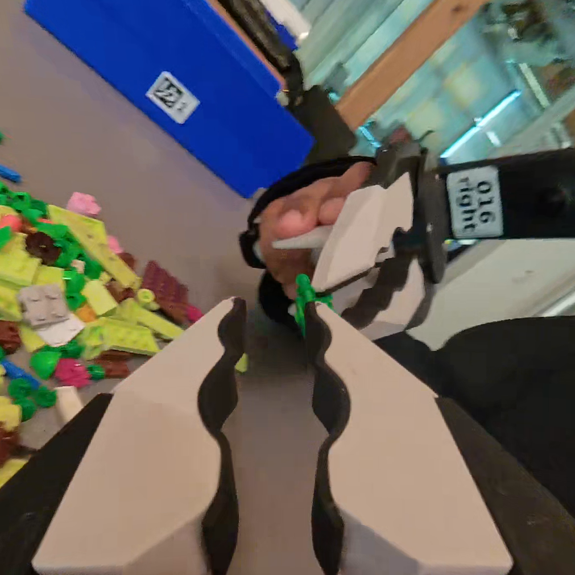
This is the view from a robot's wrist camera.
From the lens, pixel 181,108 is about 492 mm away.
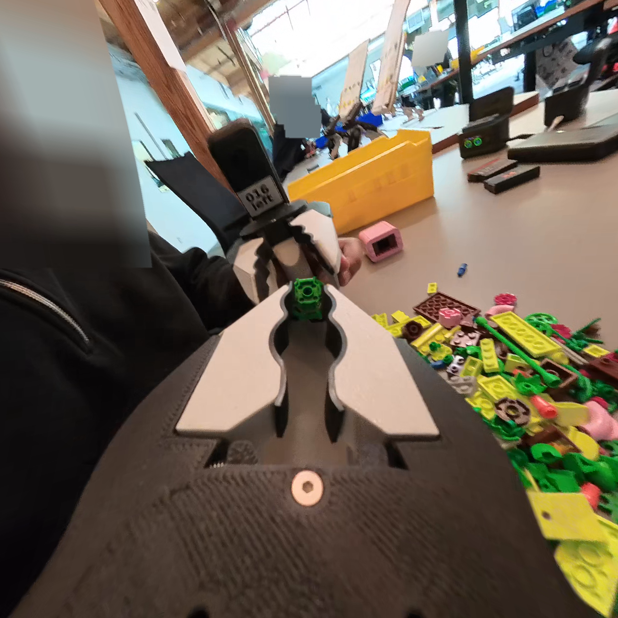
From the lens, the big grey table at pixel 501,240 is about 286 mm away.
